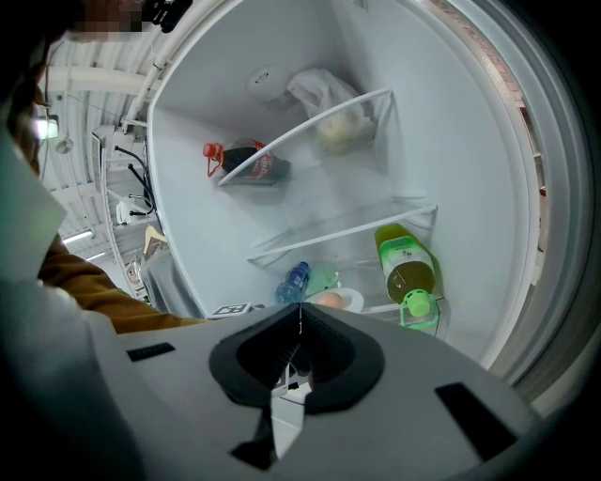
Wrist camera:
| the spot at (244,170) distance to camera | 31.0 centimeters. |
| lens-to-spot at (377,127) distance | 27.0 centimeters. |
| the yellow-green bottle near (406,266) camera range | 19.9 centimeters. |
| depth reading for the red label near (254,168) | 33.3 centimeters. |
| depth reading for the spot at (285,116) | 38.8 centimeters. |
